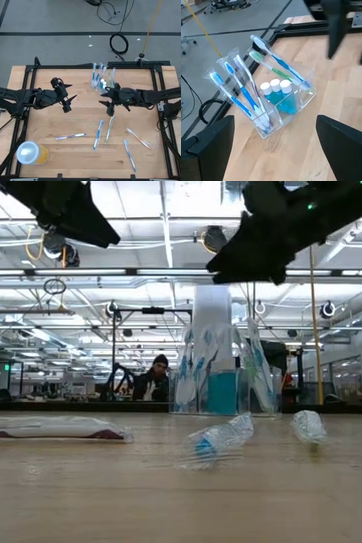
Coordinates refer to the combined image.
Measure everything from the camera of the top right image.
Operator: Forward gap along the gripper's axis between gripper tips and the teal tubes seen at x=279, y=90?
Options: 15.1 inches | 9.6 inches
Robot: 9.6 inches
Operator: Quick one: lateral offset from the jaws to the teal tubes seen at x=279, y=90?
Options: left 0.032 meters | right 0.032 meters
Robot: right 0.032 meters
